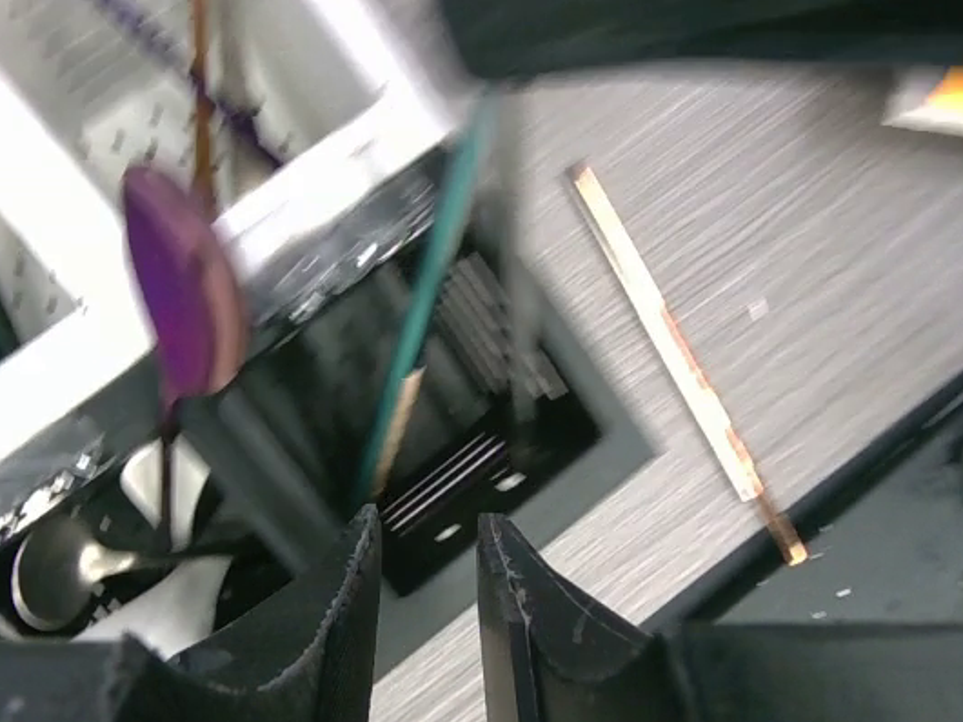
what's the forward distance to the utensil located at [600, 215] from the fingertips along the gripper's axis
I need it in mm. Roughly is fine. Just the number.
209
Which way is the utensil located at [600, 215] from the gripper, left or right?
right
